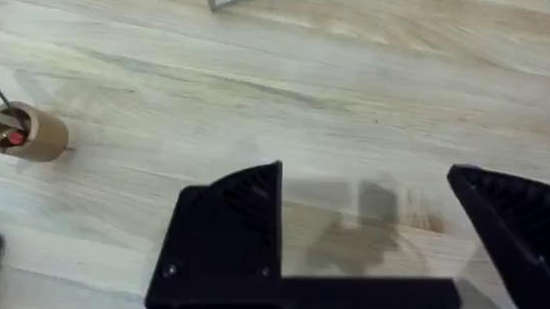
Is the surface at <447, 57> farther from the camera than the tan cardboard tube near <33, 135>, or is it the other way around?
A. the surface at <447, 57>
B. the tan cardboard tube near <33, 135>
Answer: A
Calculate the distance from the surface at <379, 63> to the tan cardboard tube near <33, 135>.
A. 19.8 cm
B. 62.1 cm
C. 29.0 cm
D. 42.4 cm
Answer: D
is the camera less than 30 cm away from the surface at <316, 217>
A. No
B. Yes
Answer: A
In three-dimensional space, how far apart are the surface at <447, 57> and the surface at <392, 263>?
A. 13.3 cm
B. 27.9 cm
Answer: B
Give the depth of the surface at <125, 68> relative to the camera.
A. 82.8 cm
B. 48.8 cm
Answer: B
